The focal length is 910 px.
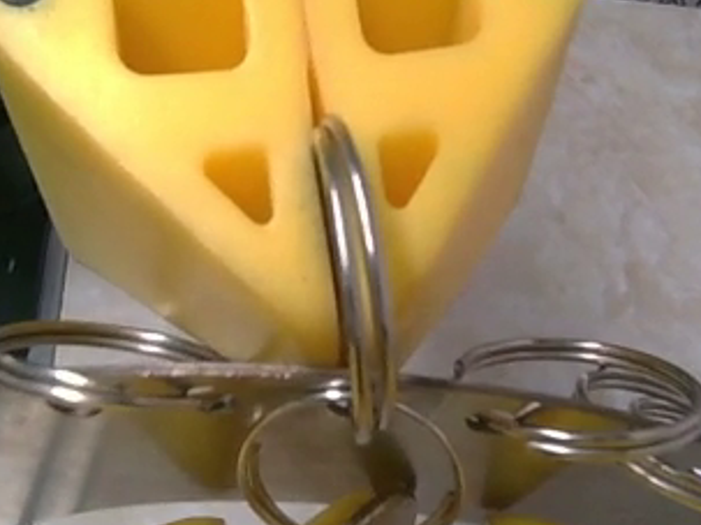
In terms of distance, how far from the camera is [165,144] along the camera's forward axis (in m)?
0.068

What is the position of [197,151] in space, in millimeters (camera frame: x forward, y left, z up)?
(68, 11, 8)

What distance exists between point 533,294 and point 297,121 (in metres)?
0.432

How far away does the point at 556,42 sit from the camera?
74 mm

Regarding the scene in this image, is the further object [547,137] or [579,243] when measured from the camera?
[547,137]

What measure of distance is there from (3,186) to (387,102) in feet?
1.268

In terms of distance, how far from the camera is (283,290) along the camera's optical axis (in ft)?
0.221

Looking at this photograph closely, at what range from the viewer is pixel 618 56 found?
2.150 feet

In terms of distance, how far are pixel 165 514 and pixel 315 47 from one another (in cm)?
32.7

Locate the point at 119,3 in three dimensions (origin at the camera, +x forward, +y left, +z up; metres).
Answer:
(0.072, 0.019, 0.021)

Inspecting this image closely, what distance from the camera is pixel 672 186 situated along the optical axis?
0.570 meters

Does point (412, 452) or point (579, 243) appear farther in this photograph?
point (579, 243)

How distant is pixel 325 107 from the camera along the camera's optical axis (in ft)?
0.229

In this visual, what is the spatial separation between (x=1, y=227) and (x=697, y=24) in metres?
0.547

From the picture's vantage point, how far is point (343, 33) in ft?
0.232

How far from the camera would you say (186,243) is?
7.0 cm

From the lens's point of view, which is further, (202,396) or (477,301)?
(477,301)
